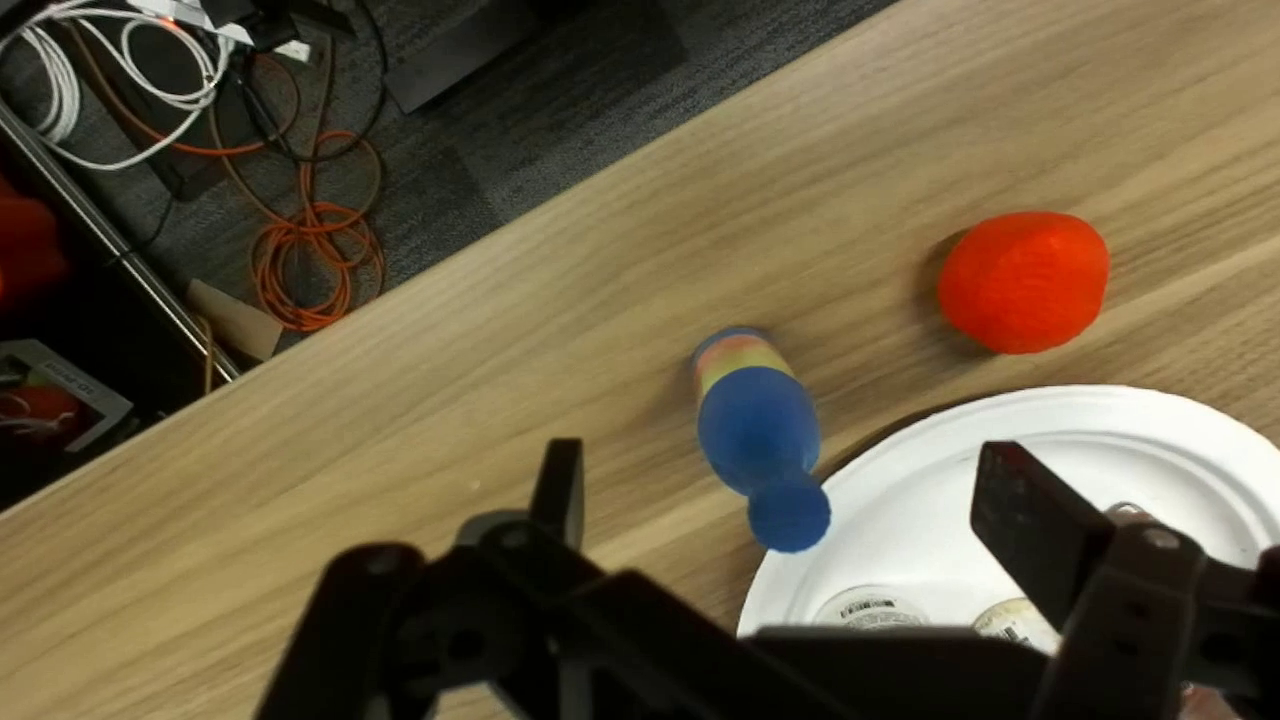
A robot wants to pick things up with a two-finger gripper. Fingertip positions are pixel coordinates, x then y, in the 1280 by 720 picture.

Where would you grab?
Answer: [[955, 369], [1054, 174]]

